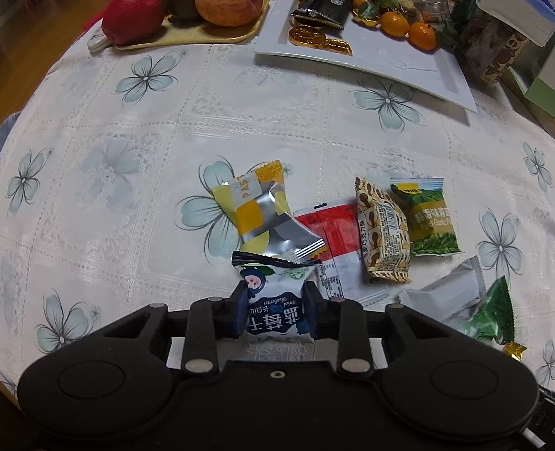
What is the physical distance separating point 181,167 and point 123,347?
0.527 ft

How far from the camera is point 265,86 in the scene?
22.3 centimetres

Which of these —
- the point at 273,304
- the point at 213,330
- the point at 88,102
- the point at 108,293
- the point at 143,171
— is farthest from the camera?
the point at 88,102

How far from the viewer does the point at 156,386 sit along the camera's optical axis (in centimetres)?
4.9

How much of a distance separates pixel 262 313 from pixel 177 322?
57 millimetres

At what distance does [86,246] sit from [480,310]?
30.5cm

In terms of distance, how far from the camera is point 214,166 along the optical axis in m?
0.197

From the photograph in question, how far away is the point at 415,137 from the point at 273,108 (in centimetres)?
13.3

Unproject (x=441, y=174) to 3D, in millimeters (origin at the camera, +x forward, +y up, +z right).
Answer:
(205, 46, 148)

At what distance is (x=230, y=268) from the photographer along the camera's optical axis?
17.6 centimetres

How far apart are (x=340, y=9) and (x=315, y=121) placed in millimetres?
192

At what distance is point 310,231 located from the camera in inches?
6.73

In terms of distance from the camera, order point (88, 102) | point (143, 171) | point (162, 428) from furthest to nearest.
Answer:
point (88, 102) > point (143, 171) > point (162, 428)

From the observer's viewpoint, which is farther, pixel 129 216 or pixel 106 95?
pixel 106 95

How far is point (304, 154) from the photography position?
20.3cm

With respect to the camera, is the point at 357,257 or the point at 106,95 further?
the point at 106,95

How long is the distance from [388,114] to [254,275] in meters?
0.192

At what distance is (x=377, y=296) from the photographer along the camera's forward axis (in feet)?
0.556

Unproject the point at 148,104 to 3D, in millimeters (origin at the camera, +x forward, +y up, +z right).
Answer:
(215, 116, -123)

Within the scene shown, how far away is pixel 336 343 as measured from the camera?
16.3 centimetres

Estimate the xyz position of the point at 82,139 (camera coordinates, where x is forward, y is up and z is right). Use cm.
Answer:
(20.3, 8.6, -19.5)

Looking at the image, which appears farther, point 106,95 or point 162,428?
point 106,95

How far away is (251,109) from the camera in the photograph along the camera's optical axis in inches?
8.43
